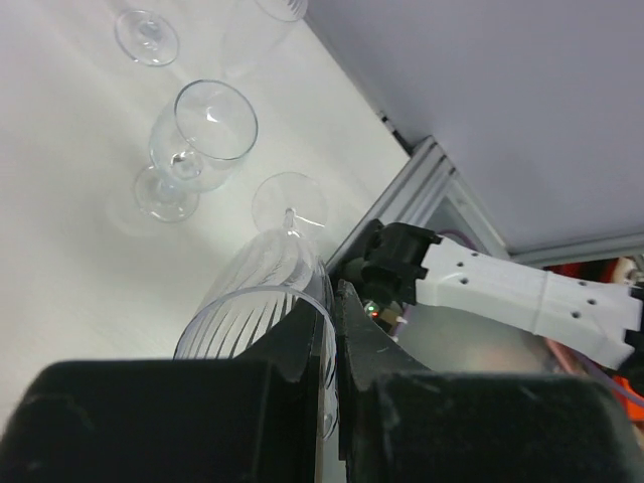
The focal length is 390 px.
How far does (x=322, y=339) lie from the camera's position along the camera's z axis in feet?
0.301

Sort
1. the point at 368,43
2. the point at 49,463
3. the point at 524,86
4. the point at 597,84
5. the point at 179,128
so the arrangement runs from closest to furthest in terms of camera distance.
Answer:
the point at 49,463
the point at 179,128
the point at 597,84
the point at 524,86
the point at 368,43

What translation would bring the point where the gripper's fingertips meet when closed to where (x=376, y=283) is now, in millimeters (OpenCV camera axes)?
(54, 27, 288)

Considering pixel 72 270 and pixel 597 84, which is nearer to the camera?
pixel 72 270

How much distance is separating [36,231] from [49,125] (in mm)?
111

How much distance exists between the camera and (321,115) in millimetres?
582

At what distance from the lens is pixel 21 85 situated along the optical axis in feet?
1.273

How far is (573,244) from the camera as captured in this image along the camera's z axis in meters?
0.683

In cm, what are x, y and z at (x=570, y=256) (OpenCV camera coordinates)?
(42.6, 2.5, 68.3)

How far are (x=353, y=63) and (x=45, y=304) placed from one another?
542 mm

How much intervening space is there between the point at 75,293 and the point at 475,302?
398 millimetres

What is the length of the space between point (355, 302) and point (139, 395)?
9.1cm

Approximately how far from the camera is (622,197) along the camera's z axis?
1.907 feet

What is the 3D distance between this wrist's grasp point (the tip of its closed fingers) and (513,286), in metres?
0.295

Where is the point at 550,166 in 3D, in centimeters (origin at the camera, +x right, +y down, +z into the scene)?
(35.1, -11.8, 61.1)

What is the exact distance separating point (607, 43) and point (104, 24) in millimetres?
586

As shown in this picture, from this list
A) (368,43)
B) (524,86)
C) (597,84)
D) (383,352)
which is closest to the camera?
(383,352)

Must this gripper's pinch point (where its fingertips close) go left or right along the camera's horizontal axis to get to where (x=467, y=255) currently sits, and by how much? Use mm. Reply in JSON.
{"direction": "right", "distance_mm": 147}

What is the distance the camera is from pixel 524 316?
37.6 cm

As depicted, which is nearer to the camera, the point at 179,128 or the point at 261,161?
the point at 179,128

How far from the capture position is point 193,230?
0.454 meters

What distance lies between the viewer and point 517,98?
1.863 feet

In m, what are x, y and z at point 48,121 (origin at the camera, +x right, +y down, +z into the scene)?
(-0.283, -0.123, 0.395)

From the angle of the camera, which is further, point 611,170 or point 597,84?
point 611,170

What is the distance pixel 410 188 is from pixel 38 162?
0.498m

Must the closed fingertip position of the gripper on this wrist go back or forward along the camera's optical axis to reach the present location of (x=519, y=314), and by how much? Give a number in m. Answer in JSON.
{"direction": "forward", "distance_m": 0.228}

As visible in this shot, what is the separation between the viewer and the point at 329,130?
1.916 ft
